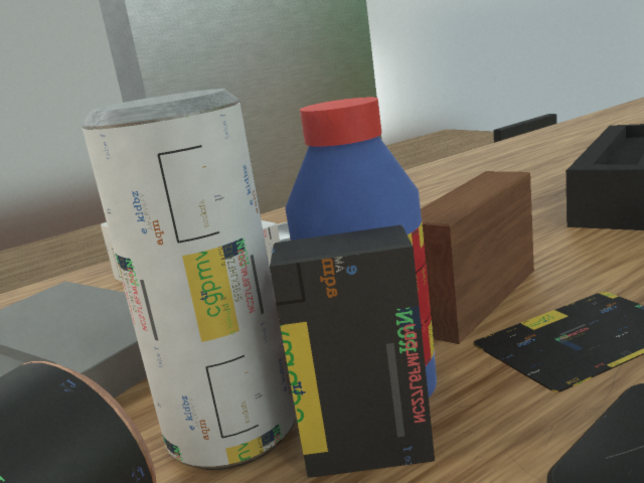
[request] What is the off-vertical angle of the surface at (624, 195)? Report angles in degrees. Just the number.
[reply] 0
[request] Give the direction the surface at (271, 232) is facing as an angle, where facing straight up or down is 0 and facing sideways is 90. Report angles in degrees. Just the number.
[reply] 89
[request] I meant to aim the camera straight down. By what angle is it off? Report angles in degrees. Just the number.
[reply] 72
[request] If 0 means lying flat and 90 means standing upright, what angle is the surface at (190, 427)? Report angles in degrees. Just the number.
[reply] 90
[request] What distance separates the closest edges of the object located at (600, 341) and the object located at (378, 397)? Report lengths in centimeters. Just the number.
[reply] 5.3
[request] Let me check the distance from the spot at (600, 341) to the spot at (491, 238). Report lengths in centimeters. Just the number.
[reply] 6.9
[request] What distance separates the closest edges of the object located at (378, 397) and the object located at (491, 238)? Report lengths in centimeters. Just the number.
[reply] 6.4
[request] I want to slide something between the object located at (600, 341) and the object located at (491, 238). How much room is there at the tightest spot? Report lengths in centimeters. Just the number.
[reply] 0.5
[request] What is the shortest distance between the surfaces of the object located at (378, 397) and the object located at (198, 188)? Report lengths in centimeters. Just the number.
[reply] 0.7
